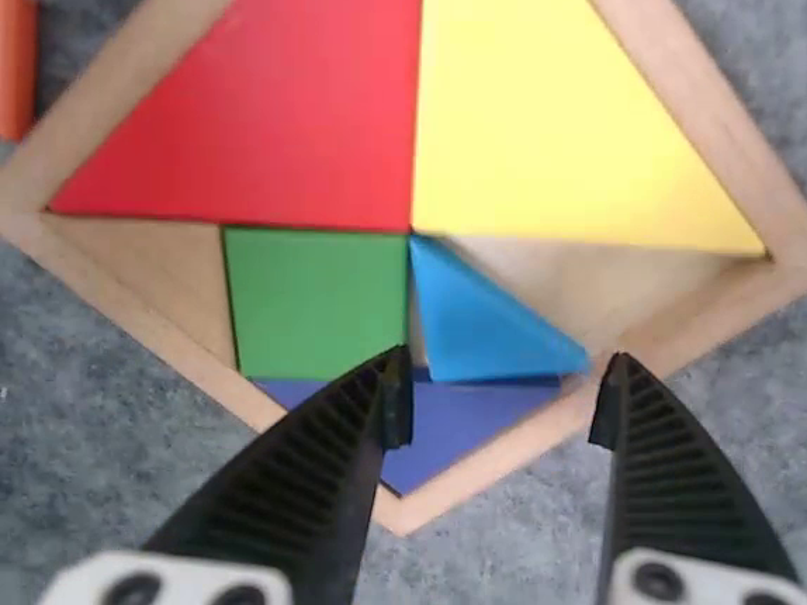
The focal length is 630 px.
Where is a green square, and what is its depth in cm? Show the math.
Pixel: (317, 296)
Opposite edges: (231, 303), (405, 303)
Size in pixels = 405 − 231 = 174 px
Real size ≈ 3.6 cm
Distance from the camera = focal length × real size ÷ size in pixels = 630 × 3.6 ÷ 174 = 13.0 cm
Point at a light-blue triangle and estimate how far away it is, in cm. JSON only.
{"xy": [482, 335], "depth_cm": 13.0}
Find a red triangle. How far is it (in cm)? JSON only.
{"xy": [283, 121], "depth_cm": 11.4}
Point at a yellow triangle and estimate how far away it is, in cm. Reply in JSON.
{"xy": [549, 141], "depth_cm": 11.5}
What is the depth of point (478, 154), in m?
0.116
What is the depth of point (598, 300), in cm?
13.8
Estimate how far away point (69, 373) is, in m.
0.150
